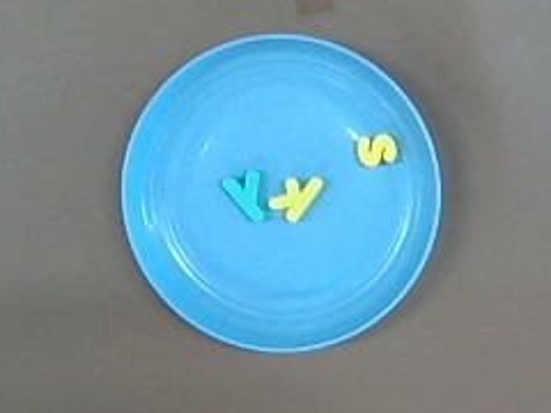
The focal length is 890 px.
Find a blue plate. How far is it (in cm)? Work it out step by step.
Pixel: (281, 108)
Endpoints: (122, 192), (439, 192)
Apparent span = 439 − 122 = 317 px
Physical span ≈ 19.6 cm
Distance from the camera = focal length × physical span ÷ apparent span = 890 × 19.6 ÷ 317 = 55.0 cm
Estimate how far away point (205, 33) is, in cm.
56.1
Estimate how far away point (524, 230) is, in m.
0.58
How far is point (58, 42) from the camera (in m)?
0.56
